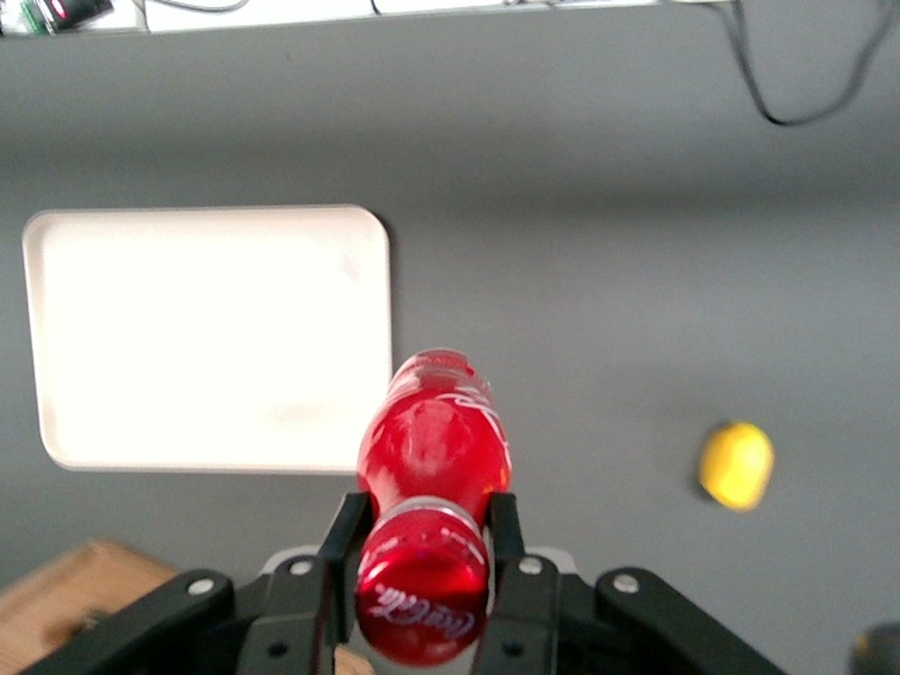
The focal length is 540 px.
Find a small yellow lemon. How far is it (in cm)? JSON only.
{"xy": [734, 466], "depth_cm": 50.6}
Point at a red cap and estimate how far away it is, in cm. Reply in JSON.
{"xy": [419, 592], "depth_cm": 10.1}
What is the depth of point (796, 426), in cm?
54.0
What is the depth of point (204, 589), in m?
0.102
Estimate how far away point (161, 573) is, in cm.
57.5
